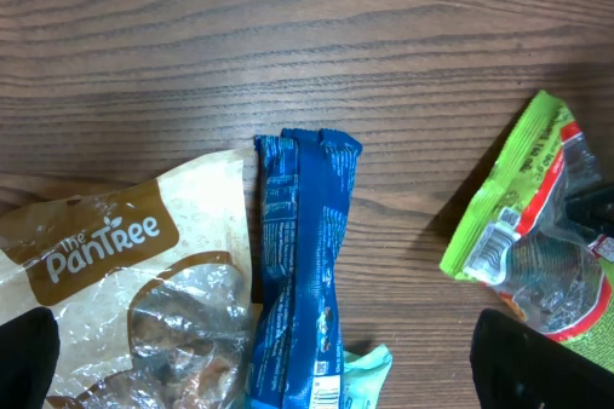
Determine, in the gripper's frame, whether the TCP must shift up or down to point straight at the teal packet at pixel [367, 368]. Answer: To aim directly at the teal packet at pixel [367, 368], the end effector must shift, in its own frame, down.
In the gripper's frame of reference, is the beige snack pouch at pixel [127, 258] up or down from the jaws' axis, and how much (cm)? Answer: The up/down offset of the beige snack pouch at pixel [127, 258] from the tool axis, in the end effector's frame, is 3.7 cm down.
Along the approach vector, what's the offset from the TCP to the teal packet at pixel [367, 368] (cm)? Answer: The teal packet at pixel [367, 368] is 9.4 cm ahead.
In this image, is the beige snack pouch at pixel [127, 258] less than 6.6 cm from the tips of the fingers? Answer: nope
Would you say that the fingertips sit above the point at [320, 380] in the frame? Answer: Yep.
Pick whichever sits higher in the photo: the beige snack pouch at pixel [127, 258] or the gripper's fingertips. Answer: In the photo, the beige snack pouch at pixel [127, 258] appears higher than the gripper's fingertips.
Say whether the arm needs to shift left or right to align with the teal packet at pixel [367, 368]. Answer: It's right for the teal packet at pixel [367, 368].
